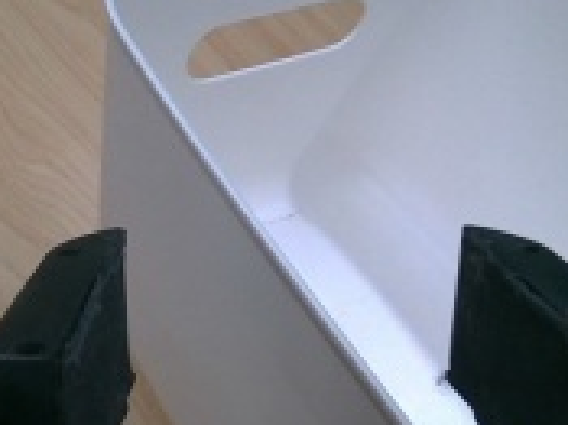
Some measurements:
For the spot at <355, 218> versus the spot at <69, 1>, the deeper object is the spot at <69, 1>.
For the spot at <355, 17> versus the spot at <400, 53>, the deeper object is the spot at <355, 17>.
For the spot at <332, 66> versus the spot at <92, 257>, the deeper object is the spot at <332, 66>.
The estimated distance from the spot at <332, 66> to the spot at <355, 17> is 0.194m.
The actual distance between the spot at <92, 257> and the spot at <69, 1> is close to 0.361m.
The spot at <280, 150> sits 0.320m from the camera.
